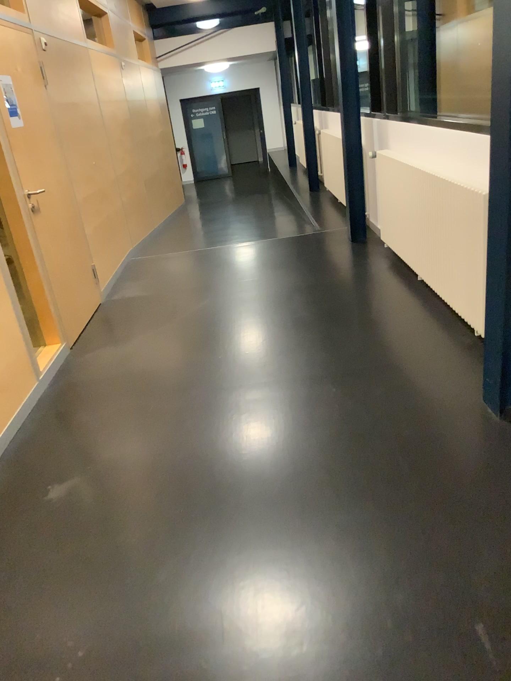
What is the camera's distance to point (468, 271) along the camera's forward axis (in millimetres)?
2846

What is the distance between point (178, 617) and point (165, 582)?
0.15 m

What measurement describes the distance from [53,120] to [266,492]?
10.9ft

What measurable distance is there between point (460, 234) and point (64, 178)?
2.87 metres

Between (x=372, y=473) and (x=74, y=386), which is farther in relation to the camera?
(x=74, y=386)

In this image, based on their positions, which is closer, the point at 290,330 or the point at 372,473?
the point at 372,473

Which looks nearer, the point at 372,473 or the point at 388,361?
the point at 372,473

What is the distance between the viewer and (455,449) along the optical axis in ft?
7.37

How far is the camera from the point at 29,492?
2377 mm

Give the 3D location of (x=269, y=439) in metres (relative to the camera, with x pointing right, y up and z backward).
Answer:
(0.06, -0.47, -2.51)

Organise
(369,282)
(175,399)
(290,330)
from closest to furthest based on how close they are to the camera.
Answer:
(175,399)
(290,330)
(369,282)

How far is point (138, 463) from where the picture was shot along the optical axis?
8.13 feet

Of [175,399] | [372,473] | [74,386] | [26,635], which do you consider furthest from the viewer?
[74,386]

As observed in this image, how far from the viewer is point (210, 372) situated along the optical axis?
10.5 feet

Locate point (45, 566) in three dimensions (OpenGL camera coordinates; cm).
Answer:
(-73, -81, -196)

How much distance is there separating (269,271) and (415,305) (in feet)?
4.92

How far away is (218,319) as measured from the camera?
13.0 feet

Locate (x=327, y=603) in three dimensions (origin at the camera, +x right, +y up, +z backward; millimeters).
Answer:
(215, -798, -1664)

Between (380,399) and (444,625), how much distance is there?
4.04ft

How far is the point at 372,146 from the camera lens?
4.95 metres

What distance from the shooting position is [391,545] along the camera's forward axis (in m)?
1.84

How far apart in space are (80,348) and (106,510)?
5.95 ft

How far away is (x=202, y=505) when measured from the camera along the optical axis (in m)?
2.15
